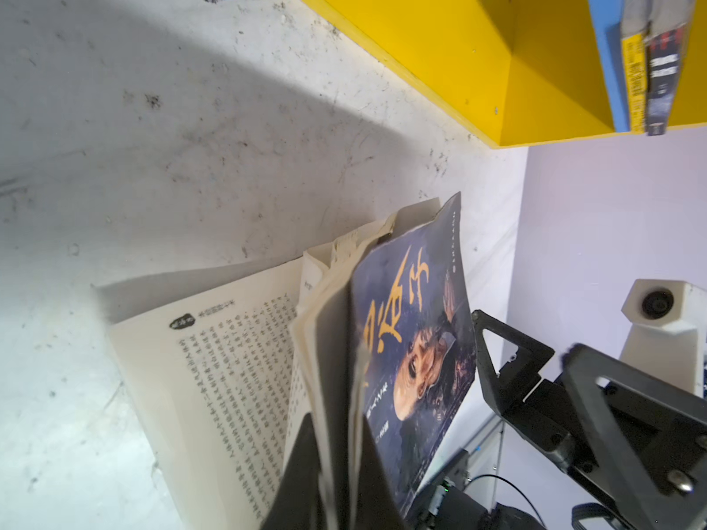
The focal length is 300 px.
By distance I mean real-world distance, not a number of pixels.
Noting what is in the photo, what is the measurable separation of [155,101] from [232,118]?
0.038 metres

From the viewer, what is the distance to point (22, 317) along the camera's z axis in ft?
0.367

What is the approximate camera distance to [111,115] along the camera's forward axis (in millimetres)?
124

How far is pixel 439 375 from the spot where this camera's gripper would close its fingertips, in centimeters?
11.3

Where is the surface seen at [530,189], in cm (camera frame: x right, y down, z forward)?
(35.2, -14.3, 61.8)

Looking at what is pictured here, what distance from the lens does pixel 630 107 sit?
0.899 ft

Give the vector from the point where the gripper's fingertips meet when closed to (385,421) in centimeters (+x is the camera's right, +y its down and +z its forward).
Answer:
(2.0, 1.3, 3.6)

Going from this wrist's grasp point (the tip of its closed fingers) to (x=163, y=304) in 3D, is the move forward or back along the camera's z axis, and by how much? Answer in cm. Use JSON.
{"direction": "forward", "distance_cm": 5.5}

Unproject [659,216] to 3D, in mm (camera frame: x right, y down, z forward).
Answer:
(489, -74, 508)

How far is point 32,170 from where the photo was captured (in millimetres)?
109

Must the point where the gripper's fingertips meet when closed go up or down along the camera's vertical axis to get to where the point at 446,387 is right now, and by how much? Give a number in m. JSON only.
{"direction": "down", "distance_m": 0.025}

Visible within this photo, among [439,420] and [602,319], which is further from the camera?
[602,319]

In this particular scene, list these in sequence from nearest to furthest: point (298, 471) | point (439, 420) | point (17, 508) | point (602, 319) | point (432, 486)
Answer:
point (298, 471) → point (17, 508) → point (439, 420) → point (432, 486) → point (602, 319)

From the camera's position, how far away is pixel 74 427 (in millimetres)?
129

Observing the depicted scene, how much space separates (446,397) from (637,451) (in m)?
0.100

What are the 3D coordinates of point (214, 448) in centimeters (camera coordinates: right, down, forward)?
(-8.5, 10.3, 17.6)

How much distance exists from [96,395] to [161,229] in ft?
0.259

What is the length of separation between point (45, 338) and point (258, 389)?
0.371 ft

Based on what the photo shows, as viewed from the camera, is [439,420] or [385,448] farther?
[439,420]

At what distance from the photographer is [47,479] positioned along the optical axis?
0.124 metres

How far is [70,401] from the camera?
0.416ft

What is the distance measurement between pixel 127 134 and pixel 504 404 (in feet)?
0.994

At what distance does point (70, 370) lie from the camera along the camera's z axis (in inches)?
4.93

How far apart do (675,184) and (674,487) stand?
54.3 centimetres

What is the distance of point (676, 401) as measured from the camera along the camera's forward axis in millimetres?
148

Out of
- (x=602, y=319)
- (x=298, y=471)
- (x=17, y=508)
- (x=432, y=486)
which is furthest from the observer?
(x=602, y=319)

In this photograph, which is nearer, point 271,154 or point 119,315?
point 119,315
